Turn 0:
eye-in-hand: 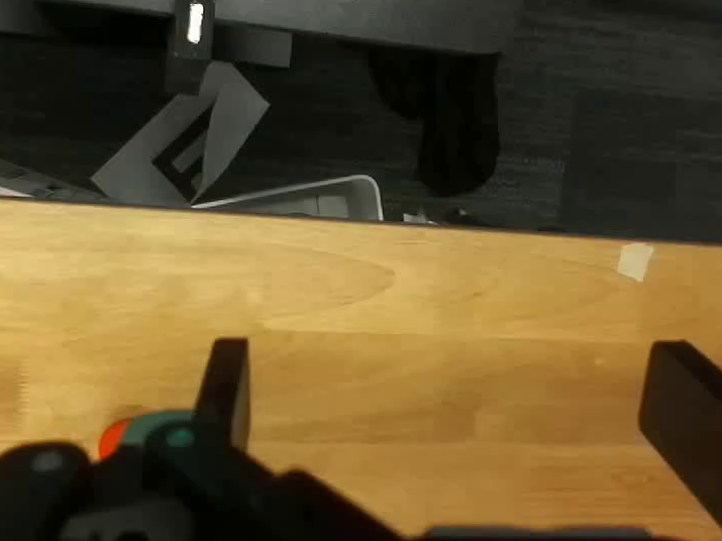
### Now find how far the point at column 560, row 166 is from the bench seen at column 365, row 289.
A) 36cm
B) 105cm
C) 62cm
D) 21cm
B

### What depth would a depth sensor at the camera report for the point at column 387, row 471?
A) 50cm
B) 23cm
A

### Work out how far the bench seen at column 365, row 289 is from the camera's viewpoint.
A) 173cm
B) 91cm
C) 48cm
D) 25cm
C

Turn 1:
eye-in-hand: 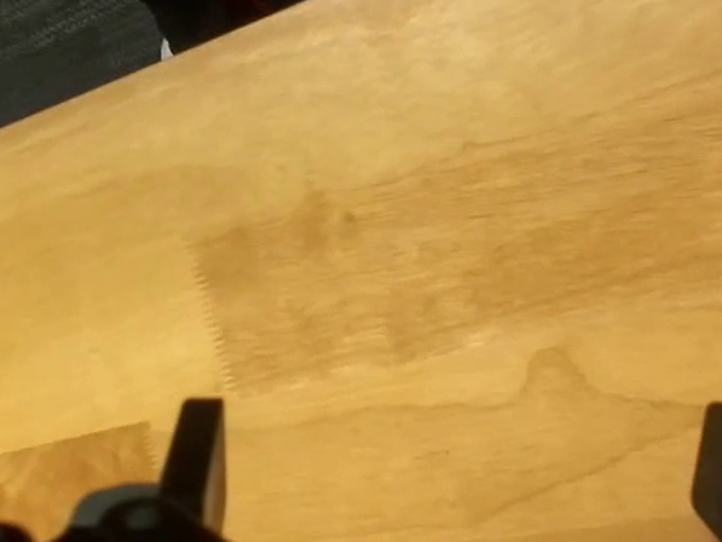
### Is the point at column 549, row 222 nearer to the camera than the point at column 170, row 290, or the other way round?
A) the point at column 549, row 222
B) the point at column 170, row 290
A

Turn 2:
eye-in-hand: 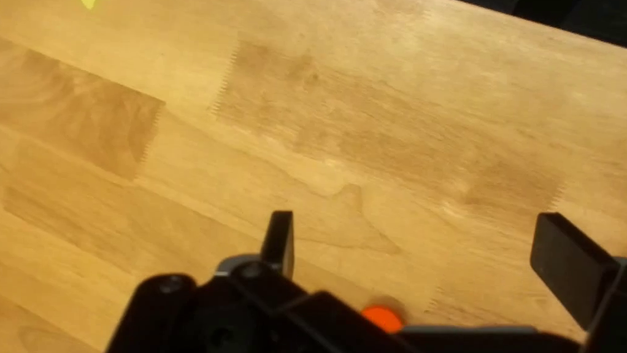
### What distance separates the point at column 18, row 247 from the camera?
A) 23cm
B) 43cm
B

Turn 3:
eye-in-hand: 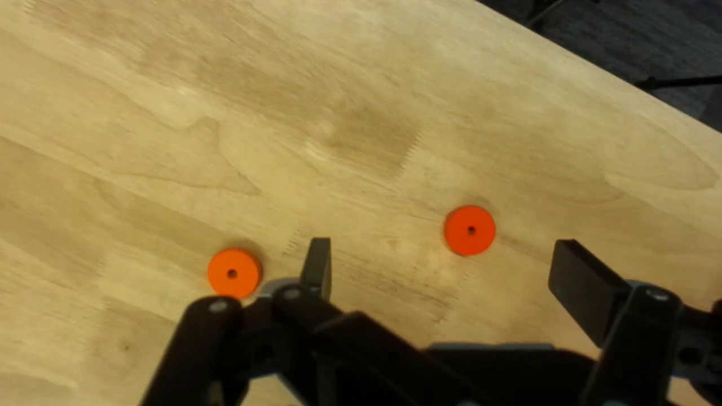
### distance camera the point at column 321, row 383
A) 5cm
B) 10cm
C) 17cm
B

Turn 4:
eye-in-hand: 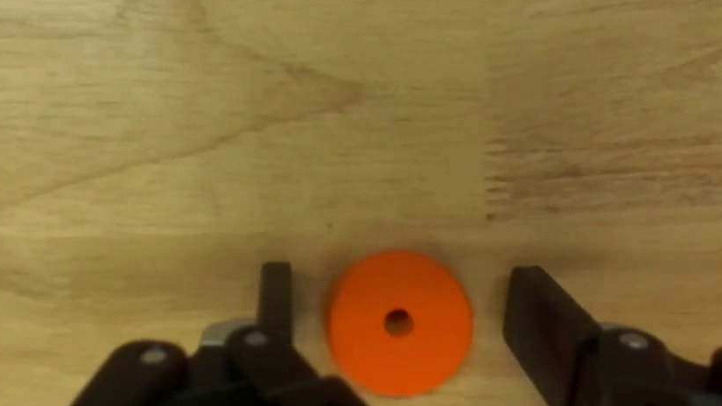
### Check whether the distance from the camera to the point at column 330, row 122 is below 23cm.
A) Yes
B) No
A

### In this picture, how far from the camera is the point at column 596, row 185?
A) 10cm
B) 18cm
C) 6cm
B

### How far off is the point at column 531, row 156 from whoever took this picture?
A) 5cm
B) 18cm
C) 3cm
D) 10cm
B

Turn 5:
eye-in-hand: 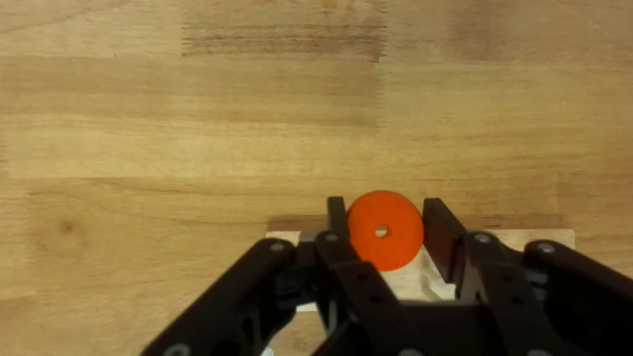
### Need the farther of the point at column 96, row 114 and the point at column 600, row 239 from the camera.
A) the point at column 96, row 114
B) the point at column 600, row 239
B

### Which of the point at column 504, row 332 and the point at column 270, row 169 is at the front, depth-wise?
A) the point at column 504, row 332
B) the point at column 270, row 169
A

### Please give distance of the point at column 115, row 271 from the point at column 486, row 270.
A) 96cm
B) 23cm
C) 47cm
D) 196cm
B

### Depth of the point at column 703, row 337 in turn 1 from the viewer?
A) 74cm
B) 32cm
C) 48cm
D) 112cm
B

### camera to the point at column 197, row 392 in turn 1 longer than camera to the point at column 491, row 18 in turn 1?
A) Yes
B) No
A

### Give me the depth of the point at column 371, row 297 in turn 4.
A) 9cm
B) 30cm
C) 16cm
C

